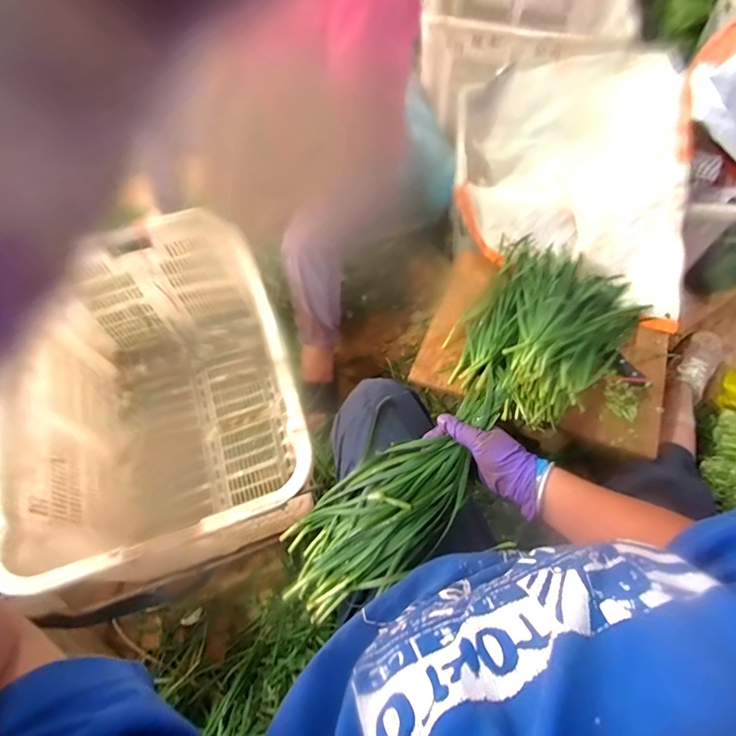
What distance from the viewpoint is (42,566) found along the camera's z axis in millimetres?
723

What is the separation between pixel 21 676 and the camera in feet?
0.63

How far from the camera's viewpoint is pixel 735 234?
113.2cm

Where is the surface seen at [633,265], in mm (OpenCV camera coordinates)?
(578, -224, 953)

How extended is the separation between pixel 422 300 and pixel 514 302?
18.23 inches

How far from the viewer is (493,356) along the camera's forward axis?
0.83 m

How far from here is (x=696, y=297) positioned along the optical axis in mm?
1213

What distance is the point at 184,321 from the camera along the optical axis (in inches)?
49.38

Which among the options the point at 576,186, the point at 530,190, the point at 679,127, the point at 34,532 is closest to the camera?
the point at 34,532

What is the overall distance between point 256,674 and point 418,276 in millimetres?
1057

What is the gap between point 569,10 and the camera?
1612mm

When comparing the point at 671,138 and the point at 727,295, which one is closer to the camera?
the point at 671,138

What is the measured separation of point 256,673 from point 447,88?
4.948ft

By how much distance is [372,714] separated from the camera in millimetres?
243

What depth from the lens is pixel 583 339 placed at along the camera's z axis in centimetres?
80.4

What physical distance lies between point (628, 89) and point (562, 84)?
6.88 inches

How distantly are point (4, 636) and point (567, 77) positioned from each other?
1.50 metres

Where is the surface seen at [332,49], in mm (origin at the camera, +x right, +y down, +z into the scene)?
(-83, -749, 1028)

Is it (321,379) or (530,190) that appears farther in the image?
(530,190)

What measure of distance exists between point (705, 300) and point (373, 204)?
965mm

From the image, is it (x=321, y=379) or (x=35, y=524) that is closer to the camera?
(x=35, y=524)

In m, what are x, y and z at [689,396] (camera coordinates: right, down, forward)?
(0.721, 0.063, 0.981)

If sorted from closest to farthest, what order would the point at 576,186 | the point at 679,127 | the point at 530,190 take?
the point at 679,127, the point at 576,186, the point at 530,190
